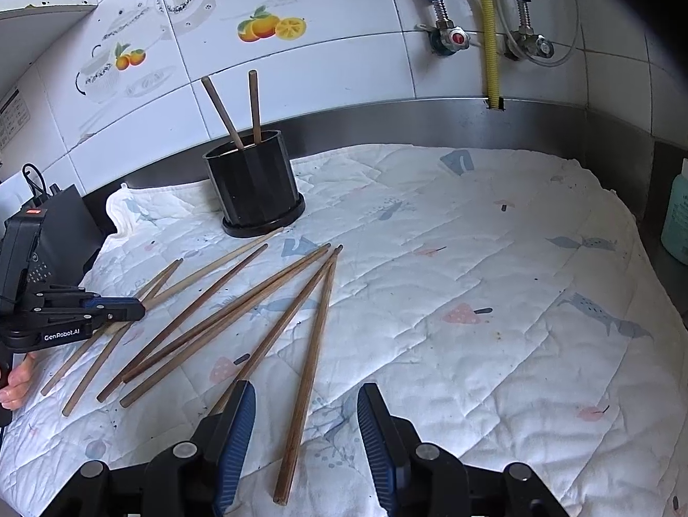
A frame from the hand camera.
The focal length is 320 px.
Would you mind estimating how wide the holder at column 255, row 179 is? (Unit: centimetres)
Maybe 10 cm.
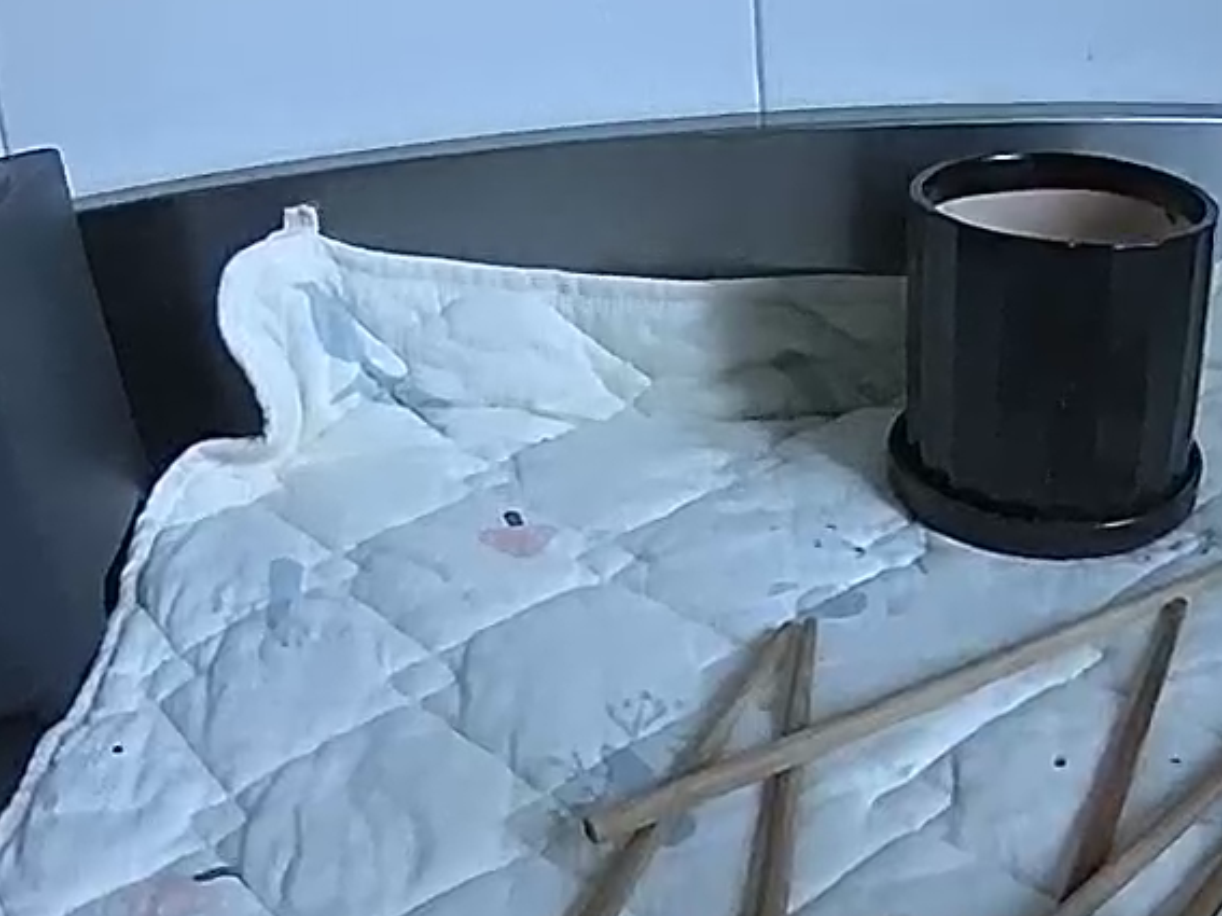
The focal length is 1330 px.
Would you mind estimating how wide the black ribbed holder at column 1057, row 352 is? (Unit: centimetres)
Maybe 10 cm.
